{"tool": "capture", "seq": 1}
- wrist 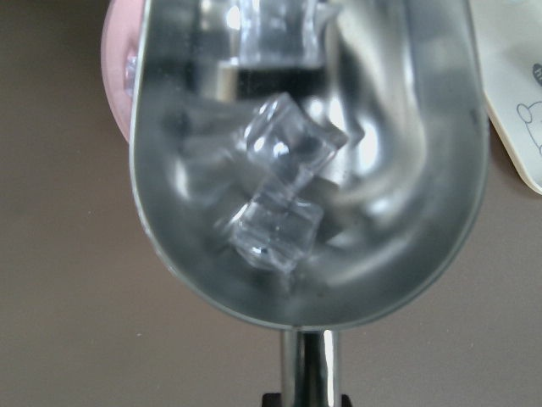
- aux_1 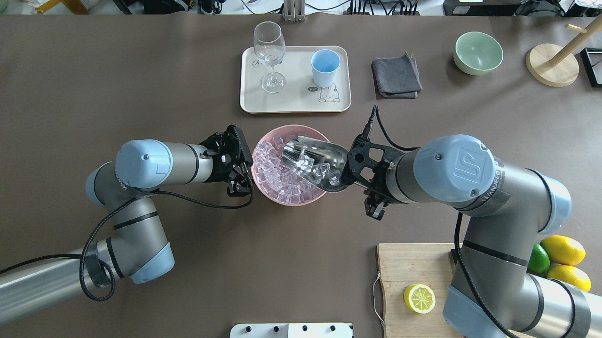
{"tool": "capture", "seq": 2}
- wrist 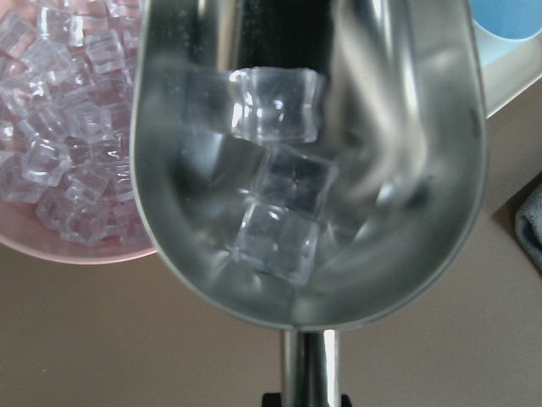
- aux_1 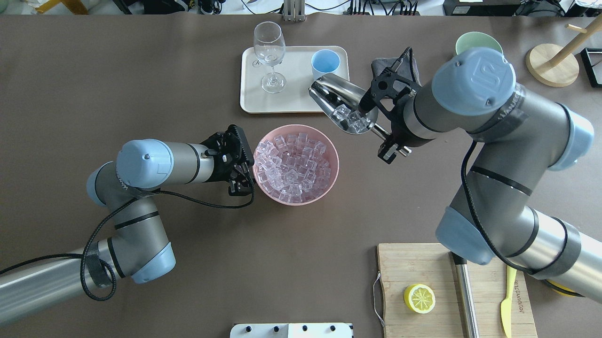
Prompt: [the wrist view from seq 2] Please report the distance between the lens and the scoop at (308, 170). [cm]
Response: about 13.7cm

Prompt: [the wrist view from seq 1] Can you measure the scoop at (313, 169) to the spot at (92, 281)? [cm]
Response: about 19.8cm

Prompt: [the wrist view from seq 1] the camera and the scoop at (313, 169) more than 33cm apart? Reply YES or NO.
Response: NO

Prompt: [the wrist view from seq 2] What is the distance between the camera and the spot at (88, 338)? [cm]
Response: about 29.7cm

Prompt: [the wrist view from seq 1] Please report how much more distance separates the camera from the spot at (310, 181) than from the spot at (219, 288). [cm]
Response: about 3.0cm

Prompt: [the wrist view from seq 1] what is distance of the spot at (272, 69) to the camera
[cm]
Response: about 13.7cm

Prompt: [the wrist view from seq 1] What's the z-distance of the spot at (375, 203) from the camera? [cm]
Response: about 13.9cm

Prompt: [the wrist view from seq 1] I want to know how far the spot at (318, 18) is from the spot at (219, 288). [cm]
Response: about 10.5cm

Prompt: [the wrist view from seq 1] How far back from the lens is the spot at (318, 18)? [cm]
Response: about 14.7cm

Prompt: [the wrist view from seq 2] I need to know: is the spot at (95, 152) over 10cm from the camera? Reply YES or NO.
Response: YES

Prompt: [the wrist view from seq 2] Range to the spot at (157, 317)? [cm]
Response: about 30.6cm

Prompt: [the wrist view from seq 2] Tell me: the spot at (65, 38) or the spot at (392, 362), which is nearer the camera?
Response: the spot at (65, 38)

